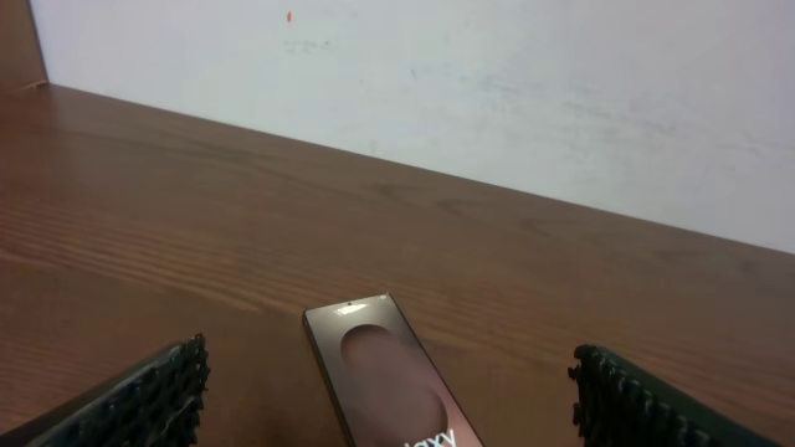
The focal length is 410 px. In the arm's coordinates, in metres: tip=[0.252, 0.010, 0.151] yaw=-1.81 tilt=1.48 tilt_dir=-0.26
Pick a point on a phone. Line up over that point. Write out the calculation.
Phone: pixel (399, 410)
Going straight down, the gripper lands: below the picture
Error right in the picture ~ 0.034 m
Error up in the picture ~ 0.097 m
Picture right, in the arm's axes = (cos(yaw), sin(yaw)) = (cos(-1.81), sin(-1.81)) = (-0.237, -0.972)
Picture up, in the arm's axes = (-sin(yaw), cos(yaw)) = (0.972, -0.237)
Move = error right * picture right + error up * picture up = 0.034 * (-0.237, -0.972) + 0.097 * (0.972, -0.237) = (0.086, -0.056) m
Target = tip + move = (0.252, 0.010) + (0.086, -0.056) = (0.338, -0.046) m
Length of the move = sqrt(0.086**2 + (-0.056)**2) = 0.103 m
Lined up already (within 0.02 m)? 0.103 >= 0.02, so no
